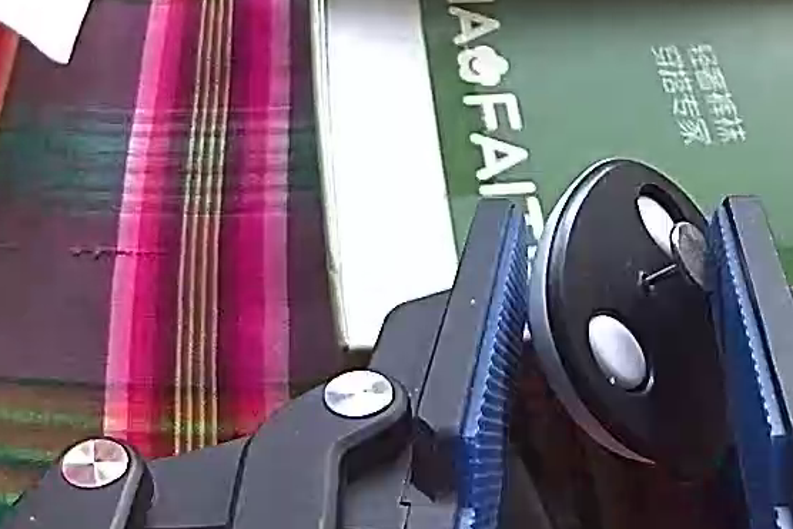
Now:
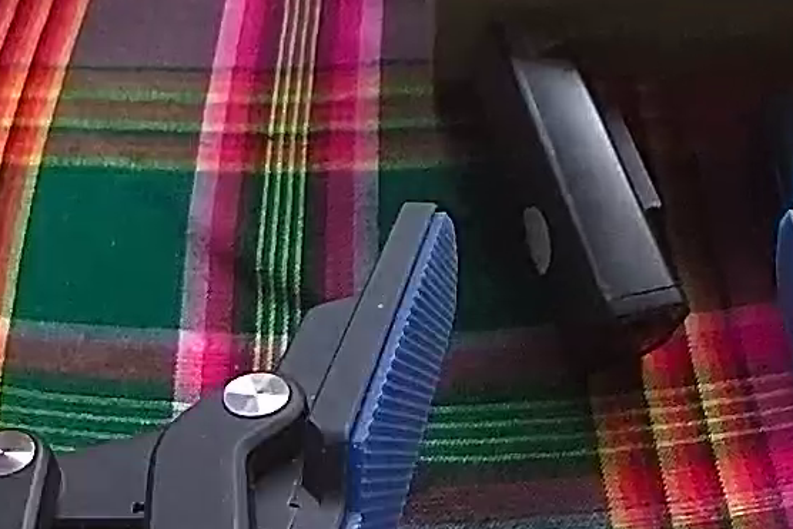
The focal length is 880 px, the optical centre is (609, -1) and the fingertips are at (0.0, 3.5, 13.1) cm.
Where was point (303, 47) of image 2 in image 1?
[201, 359]
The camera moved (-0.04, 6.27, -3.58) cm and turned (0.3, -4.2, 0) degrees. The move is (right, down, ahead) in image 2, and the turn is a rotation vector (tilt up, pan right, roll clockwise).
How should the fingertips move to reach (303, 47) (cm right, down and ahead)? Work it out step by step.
Match in image 1: (201, 359)
Lens distortion: too large to triangulate
Depth by eye ~ 19.4 cm
Right of the camera ~ -7.1 cm
Down from the camera ~ 1.1 cm
Offset = (right, down, depth) - fingertips = (-7.1, 1.1, 19.4) - (0.0, 3.5, 13.1) = (-7.1, -2.4, 6.3) cm
Is that point where the fingertips would close? no
